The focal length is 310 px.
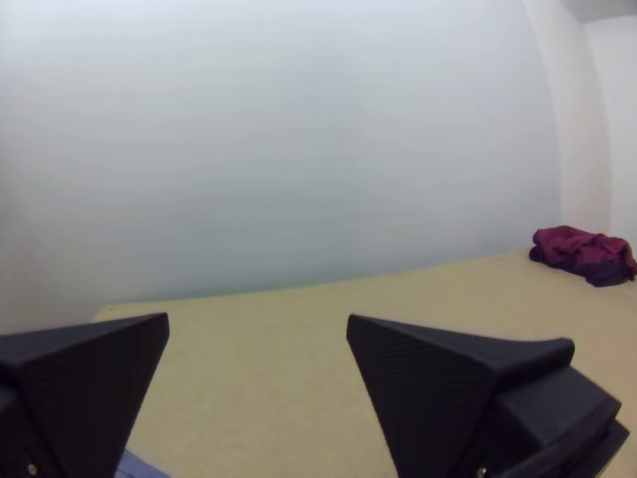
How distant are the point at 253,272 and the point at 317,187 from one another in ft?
0.681

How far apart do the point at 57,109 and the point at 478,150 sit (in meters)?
0.976

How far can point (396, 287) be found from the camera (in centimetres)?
46.6

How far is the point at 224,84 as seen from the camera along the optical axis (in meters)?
0.485

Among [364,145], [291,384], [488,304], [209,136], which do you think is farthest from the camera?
[364,145]

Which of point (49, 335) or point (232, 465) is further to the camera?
point (232, 465)

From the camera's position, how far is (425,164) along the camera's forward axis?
2.198ft

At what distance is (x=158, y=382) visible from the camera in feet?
0.794

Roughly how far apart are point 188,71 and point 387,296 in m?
0.505

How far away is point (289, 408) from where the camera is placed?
22.7 cm

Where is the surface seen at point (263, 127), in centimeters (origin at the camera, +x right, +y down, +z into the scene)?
(-9.6, -20.7, 53.0)

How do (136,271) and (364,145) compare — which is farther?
(364,145)

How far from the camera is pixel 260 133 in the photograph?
0.531 m

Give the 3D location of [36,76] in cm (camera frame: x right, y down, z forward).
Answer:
(-51.4, -32.8, 33.0)

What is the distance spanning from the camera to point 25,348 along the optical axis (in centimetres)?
3.5

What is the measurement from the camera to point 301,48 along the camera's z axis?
514 millimetres

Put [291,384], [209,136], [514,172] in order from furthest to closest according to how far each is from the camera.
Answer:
[514,172] > [209,136] > [291,384]

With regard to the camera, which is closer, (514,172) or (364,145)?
(364,145)

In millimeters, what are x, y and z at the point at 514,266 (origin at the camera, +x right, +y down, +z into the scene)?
(404, 52, 527)

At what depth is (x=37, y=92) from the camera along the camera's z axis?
343 millimetres

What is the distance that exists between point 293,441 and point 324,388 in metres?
0.067

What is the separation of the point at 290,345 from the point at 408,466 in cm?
26.6

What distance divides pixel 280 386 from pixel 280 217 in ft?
1.221
